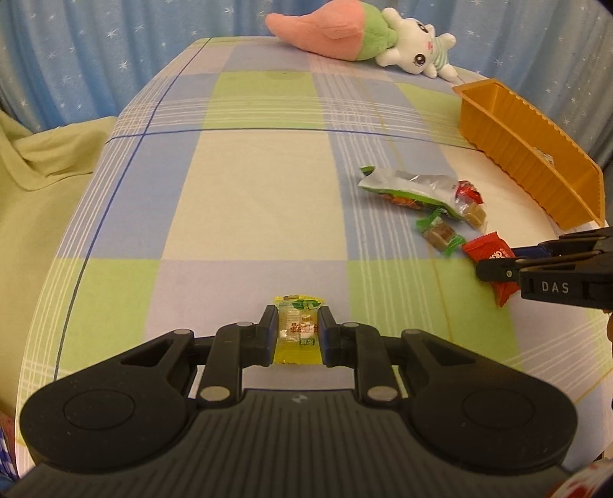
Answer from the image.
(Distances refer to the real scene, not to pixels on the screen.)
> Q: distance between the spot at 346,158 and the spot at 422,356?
approx. 24.9 centimeters
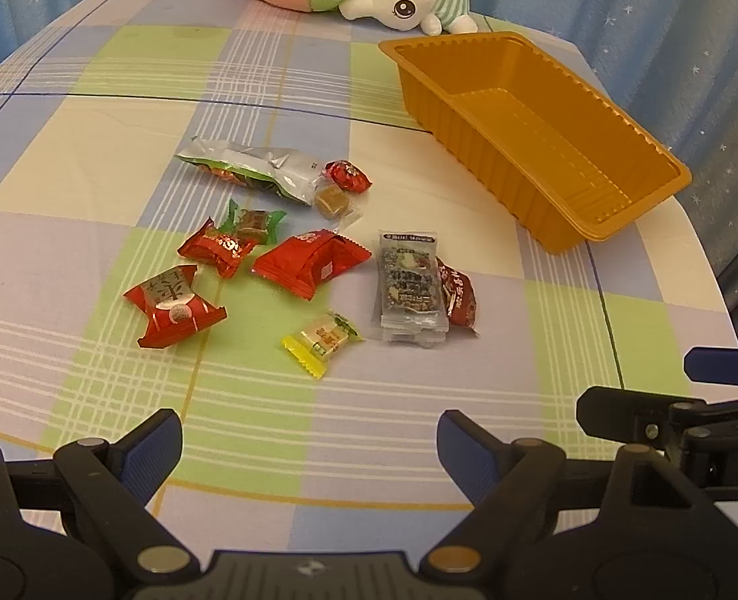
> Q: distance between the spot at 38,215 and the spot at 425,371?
approx. 31.1 centimeters
